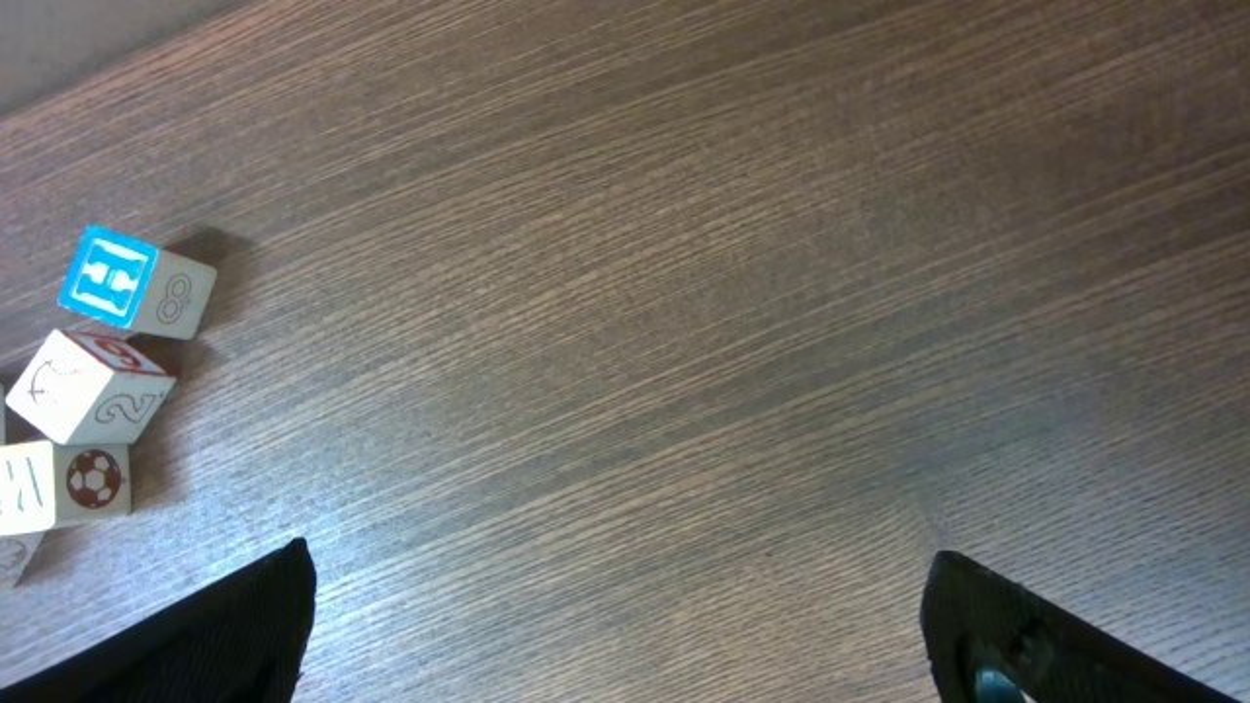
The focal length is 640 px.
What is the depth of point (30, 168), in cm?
25.8
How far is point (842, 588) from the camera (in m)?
0.214
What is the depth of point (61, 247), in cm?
25.3
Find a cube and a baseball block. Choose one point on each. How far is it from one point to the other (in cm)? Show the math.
Cube: at (137, 286), depth ≈ 21.6 cm
Baseball block: at (63, 481), depth ≈ 21.2 cm
Gap across the image ≈ 7.0 cm
Depth gap = 21.6 - 21.2 = 0.4 cm
Distance = √(gap across the image² + depth gap²) = √(7.0² + 0.4²) = 7.0 cm
